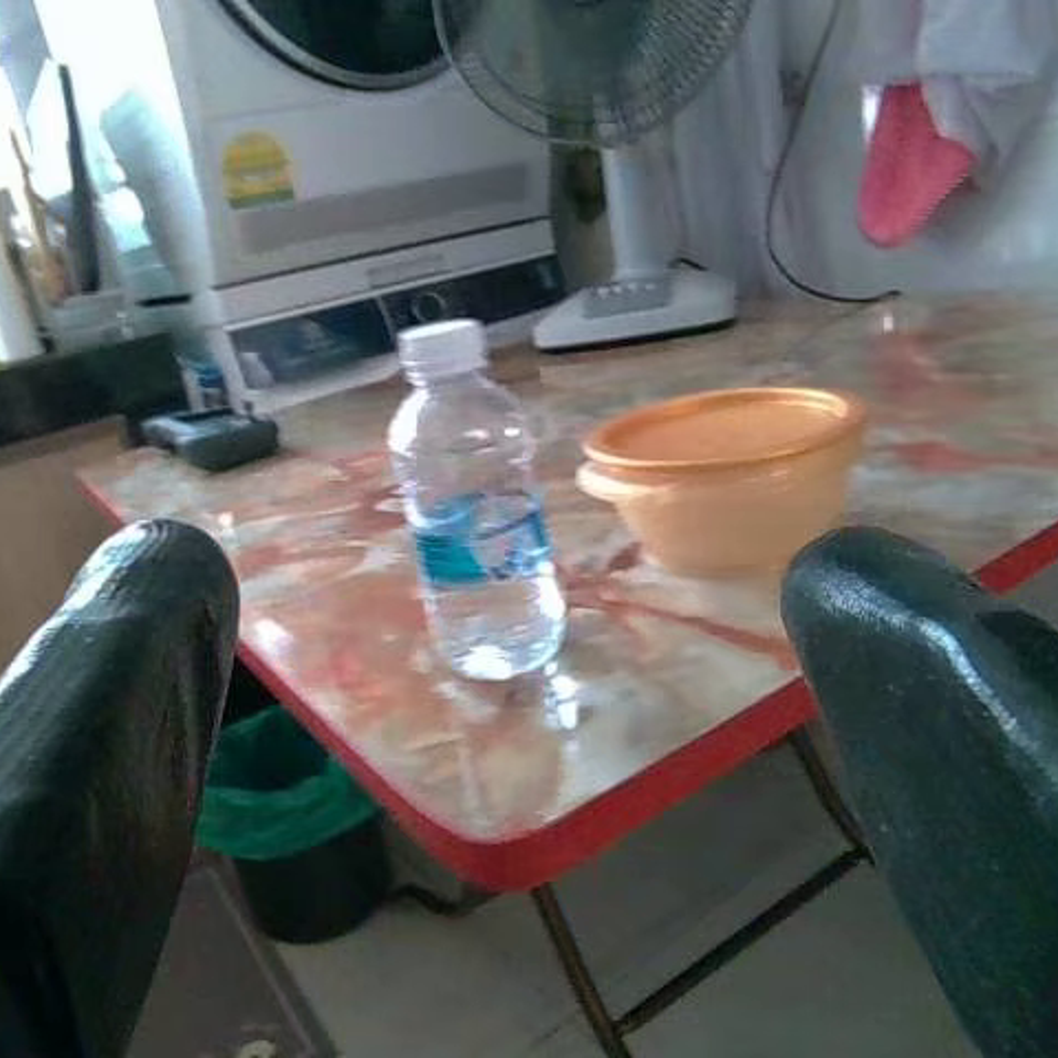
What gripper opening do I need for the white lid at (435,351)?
0.8 in
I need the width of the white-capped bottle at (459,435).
2.0 in
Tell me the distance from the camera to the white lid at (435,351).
13.2 in
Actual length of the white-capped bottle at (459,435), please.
5.5 in
